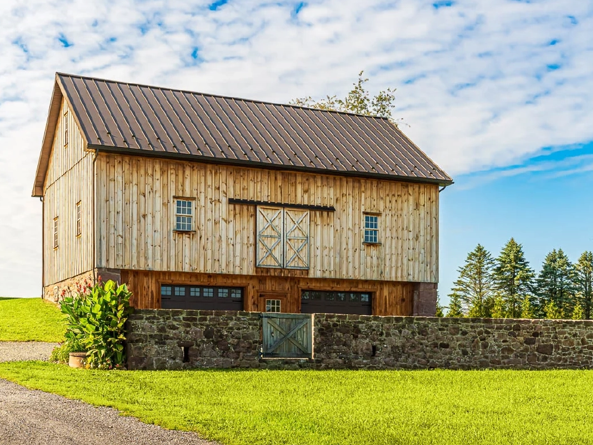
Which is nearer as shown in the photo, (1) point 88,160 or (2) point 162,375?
(2) point 162,375

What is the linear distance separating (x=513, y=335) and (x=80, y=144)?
15.2 metres

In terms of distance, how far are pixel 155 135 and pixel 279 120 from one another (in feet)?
20.5

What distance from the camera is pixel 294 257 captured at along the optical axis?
25336mm

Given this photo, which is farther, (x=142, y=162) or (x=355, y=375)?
(x=142, y=162)

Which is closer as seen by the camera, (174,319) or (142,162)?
(174,319)

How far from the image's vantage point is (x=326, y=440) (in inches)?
366

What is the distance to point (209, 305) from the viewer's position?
2457 cm

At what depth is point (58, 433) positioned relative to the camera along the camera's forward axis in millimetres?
9355

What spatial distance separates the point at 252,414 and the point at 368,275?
1568 centimetres

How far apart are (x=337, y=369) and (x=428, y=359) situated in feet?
9.21

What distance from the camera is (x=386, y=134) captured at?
30610 mm

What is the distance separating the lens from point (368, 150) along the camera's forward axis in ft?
92.7

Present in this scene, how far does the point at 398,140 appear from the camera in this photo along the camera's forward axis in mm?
30209

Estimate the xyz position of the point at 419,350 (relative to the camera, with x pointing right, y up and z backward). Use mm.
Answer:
(3272, -3398, -19992)

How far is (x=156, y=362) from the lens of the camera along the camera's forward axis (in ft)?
55.7

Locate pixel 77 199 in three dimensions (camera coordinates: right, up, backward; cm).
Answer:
(-745, 80, -2536)

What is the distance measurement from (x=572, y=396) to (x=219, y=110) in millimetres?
17594

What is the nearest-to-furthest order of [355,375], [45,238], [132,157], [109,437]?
[109,437]
[355,375]
[132,157]
[45,238]

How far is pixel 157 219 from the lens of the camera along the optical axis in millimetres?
23633

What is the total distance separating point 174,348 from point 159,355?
0.40 metres

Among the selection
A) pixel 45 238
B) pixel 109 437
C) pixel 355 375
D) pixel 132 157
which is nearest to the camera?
pixel 109 437

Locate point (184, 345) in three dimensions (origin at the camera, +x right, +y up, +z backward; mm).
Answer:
(-2612, -2850, -17340)
